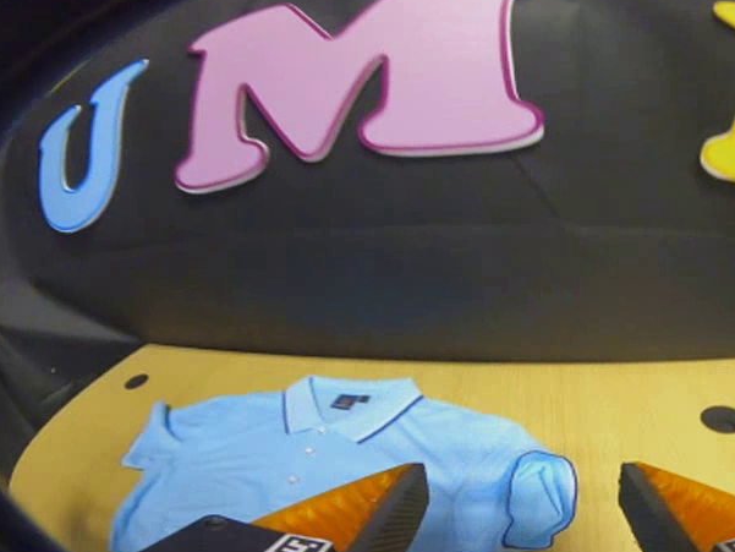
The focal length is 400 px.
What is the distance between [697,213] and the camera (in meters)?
0.268

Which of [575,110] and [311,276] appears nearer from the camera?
[575,110]

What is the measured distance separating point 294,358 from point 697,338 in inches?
21.57

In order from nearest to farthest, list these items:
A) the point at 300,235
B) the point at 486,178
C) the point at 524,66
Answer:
the point at 524,66, the point at 486,178, the point at 300,235

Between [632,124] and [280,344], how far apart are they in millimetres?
526

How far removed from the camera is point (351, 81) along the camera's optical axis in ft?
1.023

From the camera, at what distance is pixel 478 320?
429 millimetres

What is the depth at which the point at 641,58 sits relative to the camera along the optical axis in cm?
22.3

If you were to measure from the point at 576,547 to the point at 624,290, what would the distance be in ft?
0.927

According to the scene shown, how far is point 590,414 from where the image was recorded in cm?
33.3

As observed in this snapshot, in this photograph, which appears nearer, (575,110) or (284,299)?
(575,110)

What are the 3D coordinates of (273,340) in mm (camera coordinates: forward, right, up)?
(580, -143, -99)

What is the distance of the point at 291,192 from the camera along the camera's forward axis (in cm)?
39.9

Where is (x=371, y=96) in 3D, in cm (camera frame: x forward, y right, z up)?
(31.5, -1.0, 17.3)

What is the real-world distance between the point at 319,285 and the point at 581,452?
0.345 meters

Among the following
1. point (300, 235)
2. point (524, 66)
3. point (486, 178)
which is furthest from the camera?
point (300, 235)

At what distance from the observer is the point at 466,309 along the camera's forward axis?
1.398ft

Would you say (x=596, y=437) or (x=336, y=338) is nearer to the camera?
(x=596, y=437)

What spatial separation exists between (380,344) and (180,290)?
13.13 inches

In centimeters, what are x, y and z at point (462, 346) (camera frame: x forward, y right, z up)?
(46.2, 11.3, -9.5)

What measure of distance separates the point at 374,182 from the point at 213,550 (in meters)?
0.340

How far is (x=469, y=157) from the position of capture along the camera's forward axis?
1.052 ft

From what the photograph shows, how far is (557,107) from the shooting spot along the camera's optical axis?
0.272m
